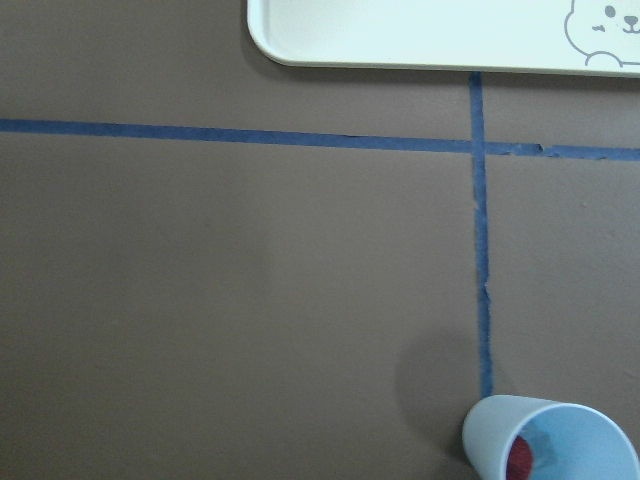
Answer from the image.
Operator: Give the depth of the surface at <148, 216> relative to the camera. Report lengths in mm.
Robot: About 329 mm
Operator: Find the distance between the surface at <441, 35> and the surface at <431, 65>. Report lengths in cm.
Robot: About 3.3 cm
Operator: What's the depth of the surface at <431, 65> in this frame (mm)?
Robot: About 347 mm
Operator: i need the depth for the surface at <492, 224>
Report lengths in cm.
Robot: About 34.3 cm
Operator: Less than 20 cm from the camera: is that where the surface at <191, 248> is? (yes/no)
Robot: No
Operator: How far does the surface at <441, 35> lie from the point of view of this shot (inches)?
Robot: About 14.1 in
